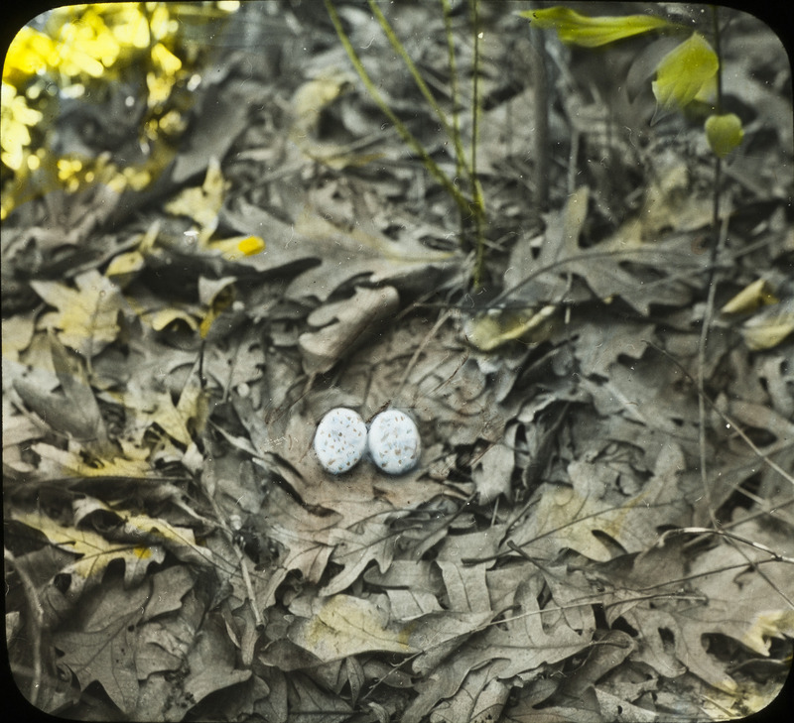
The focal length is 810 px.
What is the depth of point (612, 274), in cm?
35.7
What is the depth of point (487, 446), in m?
0.354
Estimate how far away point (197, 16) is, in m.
0.362
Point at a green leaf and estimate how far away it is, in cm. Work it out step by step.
Pixel: (593, 27)
Edges: (519, 13), (672, 25)
Size in pixels = √((672 - 519)² + (25 - 13)²) = 153 px
Physical size ≈ 6.5 cm
Distance = focal length · physical size / size in pixels = 810 · 6.5 / 153 = 34.4 cm
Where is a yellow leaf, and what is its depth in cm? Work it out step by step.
Pixel: (92, 552)
Edges: (13, 517), (162, 560)
Size in pixels = √((162 - 13)² + (560 - 517)²) = 155 px
Physical size ≈ 6.8 cm
Distance = focal length · physical size / size in pixels = 810 · 6.8 / 155 = 35.5 cm
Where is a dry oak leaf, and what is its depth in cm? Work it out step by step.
Pixel: (603, 516)
Edges: (514, 540), (677, 490)
Size in pixels = √((677 - 514)² + (540 - 490)²) = 170 px
Physical size ≈ 7.4 cm
Distance = focal length · physical size / size in pixels = 810 · 7.4 / 170 = 35.3 cm
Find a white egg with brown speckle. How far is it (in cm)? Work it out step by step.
Pixel: (340, 440)
Edges: (334, 473), (345, 409)
Size in pixels = √((345 - 334)² + (473 - 409)²) = 65 px
Physical size ≈ 2.8 cm
Distance = focal length · physical size / size in pixels = 810 · 2.8 / 65 = 34.9 cm
